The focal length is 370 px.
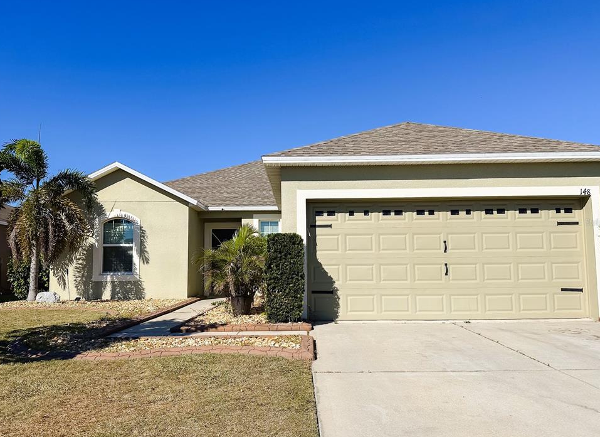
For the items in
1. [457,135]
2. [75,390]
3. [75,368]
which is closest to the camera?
[75,390]

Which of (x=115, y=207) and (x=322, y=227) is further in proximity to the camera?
(x=115, y=207)

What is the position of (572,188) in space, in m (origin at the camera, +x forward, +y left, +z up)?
(8.19, -6.00, 0.65)

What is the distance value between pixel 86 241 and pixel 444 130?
1161cm

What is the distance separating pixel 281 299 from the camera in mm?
7393

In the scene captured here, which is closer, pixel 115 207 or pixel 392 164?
pixel 392 164

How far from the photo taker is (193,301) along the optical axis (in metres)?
12.0

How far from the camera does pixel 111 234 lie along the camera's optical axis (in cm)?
1255

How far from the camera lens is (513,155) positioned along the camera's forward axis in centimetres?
809

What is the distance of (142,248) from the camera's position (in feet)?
40.8

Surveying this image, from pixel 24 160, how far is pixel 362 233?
417 inches

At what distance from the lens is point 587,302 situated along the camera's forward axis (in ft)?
26.6

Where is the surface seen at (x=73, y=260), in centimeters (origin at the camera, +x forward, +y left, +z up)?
(1232, 745, -137)

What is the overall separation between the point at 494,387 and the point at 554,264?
5.50 metres

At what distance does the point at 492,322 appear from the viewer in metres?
7.95

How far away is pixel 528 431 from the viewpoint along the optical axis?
307 cm

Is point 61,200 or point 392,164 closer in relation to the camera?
point 392,164

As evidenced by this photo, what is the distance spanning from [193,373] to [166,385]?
0.43 meters

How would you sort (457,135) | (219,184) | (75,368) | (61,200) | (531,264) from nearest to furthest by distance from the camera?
(75,368) → (531,264) → (457,135) → (61,200) → (219,184)

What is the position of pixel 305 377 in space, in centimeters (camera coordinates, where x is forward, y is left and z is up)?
(439, -6, -187)

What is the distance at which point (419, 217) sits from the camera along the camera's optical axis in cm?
842

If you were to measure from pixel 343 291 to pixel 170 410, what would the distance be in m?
5.20

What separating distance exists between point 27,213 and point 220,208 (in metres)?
5.74
